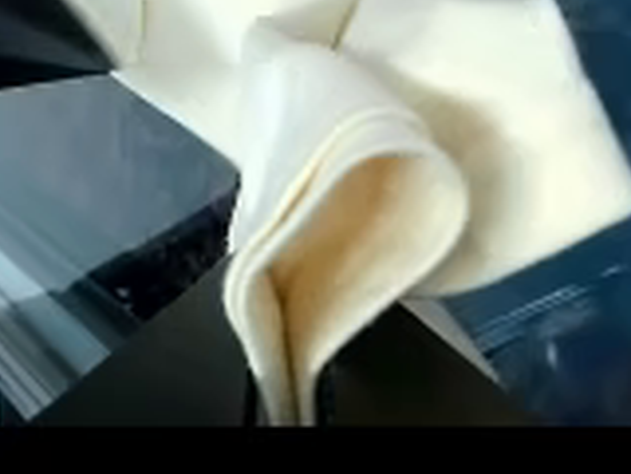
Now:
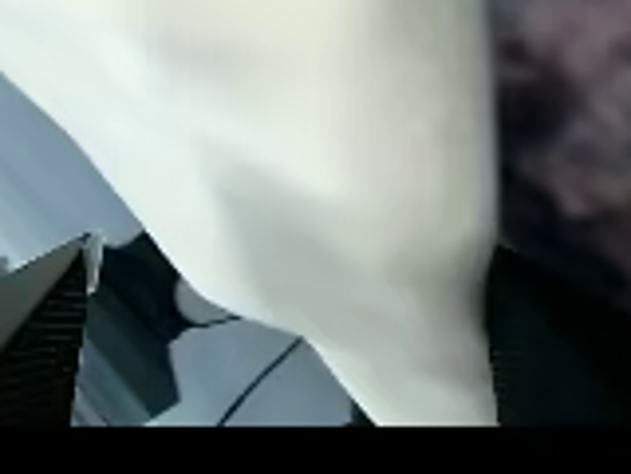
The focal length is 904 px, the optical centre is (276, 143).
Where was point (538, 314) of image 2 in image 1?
on the gripper
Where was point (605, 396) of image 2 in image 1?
on the gripper
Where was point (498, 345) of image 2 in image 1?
on the gripper
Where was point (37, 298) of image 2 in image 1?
on the gripper
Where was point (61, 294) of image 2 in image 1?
on the gripper
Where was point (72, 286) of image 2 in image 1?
on the gripper
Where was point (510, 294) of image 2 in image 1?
on the gripper
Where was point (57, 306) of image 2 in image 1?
on the gripper
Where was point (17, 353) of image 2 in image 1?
on the gripper
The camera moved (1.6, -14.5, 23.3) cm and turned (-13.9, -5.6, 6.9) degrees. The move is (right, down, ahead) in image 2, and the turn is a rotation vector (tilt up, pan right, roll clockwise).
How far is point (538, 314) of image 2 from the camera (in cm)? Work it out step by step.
In image 1: it moves with the camera, so can't triangulate
Estimated depth ~ 13.7 cm
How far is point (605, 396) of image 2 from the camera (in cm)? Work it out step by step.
In image 1: it moves with the camera, so can't triangulate
Estimated depth ~ 11.6 cm
